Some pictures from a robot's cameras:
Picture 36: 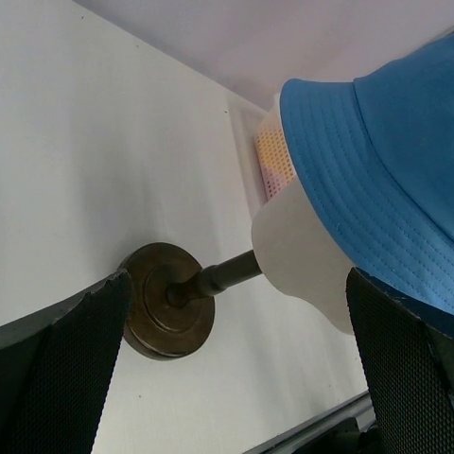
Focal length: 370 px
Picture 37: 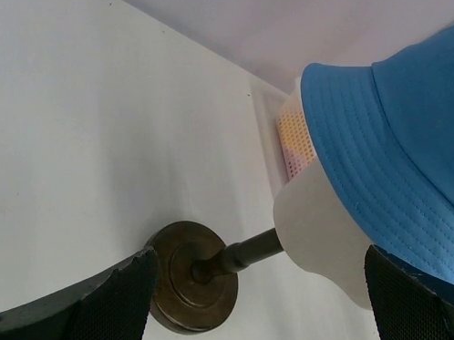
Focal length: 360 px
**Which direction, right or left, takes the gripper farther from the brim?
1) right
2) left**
2

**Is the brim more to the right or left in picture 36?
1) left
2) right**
2

